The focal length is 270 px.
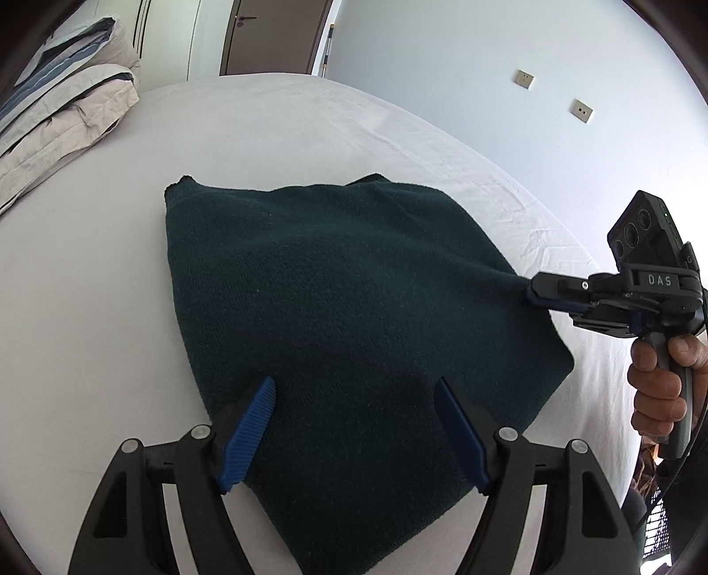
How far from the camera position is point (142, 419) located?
12.2cm

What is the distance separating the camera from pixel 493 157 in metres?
1.157

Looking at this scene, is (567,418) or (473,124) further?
(473,124)

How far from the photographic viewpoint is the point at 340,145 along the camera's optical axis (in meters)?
0.397

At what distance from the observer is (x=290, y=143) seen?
0.366 m

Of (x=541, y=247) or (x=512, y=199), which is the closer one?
(x=541, y=247)

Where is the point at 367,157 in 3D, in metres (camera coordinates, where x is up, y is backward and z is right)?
(0.238, -0.388, 0.026)

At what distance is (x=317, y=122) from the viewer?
45.0 cm

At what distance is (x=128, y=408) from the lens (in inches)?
4.79

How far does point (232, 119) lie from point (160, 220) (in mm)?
335

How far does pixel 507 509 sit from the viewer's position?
0.044 meters

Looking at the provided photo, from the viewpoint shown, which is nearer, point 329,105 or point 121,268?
point 121,268

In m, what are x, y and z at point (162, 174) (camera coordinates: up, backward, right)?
(0.174, -0.262, -0.249)

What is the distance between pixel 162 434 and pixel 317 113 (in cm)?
62.8

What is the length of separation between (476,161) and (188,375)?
2.123 feet

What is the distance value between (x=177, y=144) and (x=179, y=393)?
0.401m

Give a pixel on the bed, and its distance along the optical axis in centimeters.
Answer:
(288, 132), 39.3 centimeters

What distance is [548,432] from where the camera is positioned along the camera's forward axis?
0.173m
